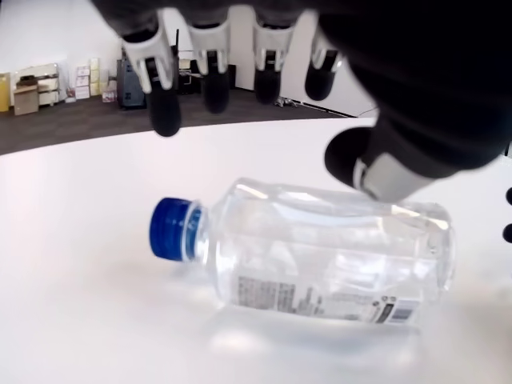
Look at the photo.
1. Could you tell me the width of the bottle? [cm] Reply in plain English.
Something like 5.2 centimeters.
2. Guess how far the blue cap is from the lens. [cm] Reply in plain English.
That's 14.5 centimeters.
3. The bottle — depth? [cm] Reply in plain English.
12.3 centimeters or so.
